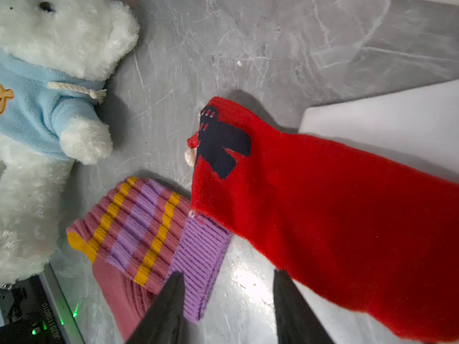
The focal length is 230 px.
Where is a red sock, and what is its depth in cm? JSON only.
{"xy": [400, 242], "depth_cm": 12.0}
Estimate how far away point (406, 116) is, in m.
0.139
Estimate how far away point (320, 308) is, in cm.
14.5
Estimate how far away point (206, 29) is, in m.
0.226
